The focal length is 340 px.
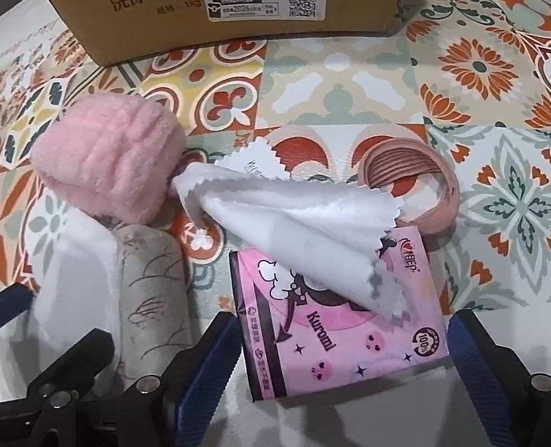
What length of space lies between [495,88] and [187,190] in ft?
0.585

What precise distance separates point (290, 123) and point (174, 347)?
121 mm

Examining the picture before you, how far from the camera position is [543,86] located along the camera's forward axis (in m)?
0.151

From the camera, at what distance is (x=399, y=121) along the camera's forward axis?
160mm

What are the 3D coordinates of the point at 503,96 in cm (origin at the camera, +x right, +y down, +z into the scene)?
(13.0, -7.7, 15.4)

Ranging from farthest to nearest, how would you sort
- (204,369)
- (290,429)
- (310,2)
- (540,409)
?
(310,2) > (290,429) > (204,369) > (540,409)

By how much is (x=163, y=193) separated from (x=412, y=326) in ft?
0.393

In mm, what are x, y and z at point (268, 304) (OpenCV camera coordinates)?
(-3, 27, 112)

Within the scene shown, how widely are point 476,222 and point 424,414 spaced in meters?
0.090

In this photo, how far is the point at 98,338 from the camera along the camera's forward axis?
0.125 metres

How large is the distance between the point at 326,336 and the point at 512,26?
0.825ft

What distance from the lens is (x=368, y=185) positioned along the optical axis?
0.450ft

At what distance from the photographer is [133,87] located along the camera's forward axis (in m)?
0.212

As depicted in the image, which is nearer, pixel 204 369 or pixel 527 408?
pixel 527 408

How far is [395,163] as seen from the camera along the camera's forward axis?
0.143 meters

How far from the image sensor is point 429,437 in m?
0.109

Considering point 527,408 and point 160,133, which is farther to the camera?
point 160,133

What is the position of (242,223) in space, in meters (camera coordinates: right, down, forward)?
(-0.012, 0.000, 0.126)

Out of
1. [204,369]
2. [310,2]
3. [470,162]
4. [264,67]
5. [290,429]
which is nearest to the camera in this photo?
[204,369]

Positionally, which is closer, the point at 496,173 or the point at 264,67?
the point at 496,173

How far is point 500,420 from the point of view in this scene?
0.058 m

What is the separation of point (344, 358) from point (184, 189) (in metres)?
0.091

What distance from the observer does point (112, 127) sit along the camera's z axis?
0.136 m
